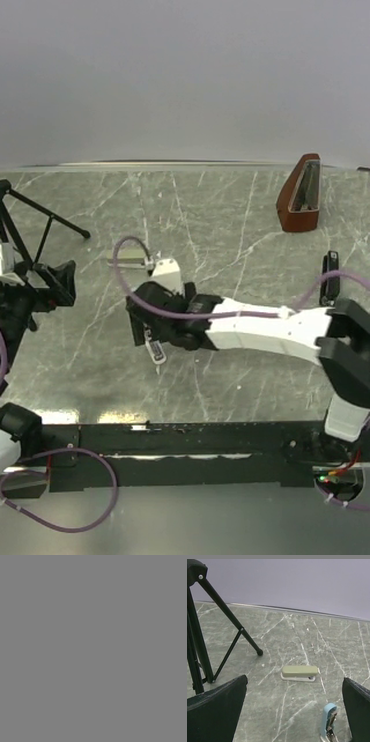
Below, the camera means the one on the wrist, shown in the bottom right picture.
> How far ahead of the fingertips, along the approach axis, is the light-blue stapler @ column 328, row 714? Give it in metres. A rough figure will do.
That'd be 0.05m.
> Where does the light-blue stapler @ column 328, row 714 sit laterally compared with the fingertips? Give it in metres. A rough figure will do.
0.06m to the right, approximately.
